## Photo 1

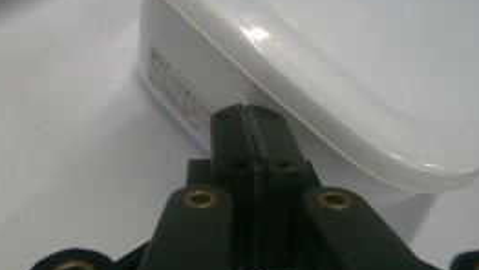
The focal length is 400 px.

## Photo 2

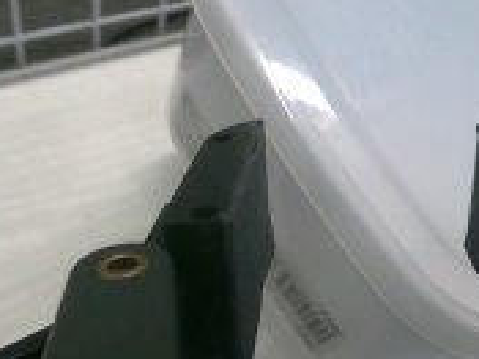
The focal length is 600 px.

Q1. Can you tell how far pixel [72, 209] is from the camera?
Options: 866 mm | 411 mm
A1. 411 mm

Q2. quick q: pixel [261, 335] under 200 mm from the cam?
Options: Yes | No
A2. No

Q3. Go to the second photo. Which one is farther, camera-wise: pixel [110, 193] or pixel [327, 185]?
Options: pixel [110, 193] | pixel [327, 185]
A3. pixel [110, 193]

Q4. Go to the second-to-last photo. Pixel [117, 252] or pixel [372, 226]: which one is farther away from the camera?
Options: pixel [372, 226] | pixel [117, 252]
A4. pixel [117, 252]

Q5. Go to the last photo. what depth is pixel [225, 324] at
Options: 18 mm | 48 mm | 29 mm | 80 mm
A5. 80 mm

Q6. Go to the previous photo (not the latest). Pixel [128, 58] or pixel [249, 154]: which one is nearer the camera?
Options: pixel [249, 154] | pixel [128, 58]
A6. pixel [249, 154]

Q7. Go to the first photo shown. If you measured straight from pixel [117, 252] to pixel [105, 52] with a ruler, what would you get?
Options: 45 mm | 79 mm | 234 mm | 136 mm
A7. 79 mm

